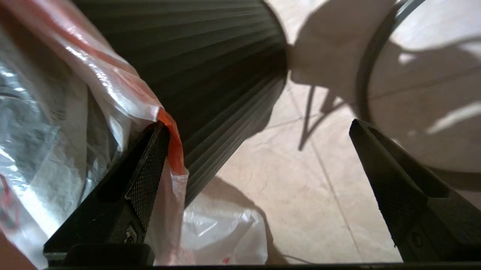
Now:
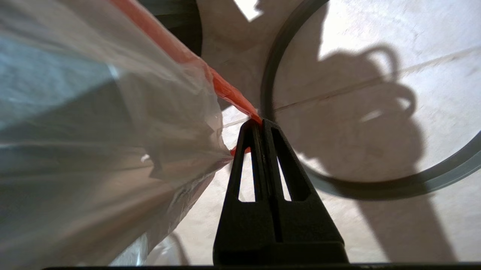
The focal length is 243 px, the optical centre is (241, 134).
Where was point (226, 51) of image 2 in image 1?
[325, 46]
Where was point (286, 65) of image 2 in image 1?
[384, 56]
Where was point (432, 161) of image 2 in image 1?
out of view
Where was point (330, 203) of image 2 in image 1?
hidden
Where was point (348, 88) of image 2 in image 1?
[453, 77]
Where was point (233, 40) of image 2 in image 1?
[333, 36]
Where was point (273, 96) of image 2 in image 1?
[369, 86]
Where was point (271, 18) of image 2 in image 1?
[373, 14]
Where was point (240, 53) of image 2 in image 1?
[338, 47]
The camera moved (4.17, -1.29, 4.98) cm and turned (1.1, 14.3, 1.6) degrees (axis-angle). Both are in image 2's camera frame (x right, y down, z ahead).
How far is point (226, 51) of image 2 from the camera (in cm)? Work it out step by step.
Match in image 1: (325, 46)
Lens distortion: small
Without the rotation = (325, 46) rotated by (-1.1, -14.3, -1.6) degrees = (259, 54)
Shift in x = 259 - 226 = 33 px
Pixels from centre = 259 - 241 = 18 px
Depth = (focal length * move right - pixels from centre * move ahead) / shift = (243 * 4.17 - 18 * 4.98) / 33 = (1013.31 - 89.64) / 33 = 923.67 / 33 = 28.0 cm
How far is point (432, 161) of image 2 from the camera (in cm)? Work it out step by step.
Match in image 1: out of view, so can't triangulate
Depth by eye ~ 28.4 cm
